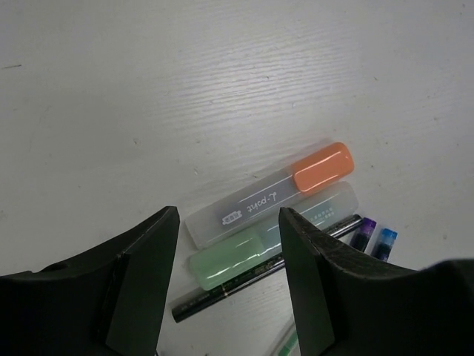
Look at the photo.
Distance, please: fingertips to the green marker at pixel <259, 245>. Roughly is fine. Tell me briefly.

About 2 inches straight-line.

which way to nudge the arm for the orange-capped marker at pixel <270, 194>, left or right
Tell me briefly.

Right, judging by the image.

The orange-capped marker at pixel <270, 194>: still ahead of the fingertips after they advance 2 inches in the direction they face? True or false?

false

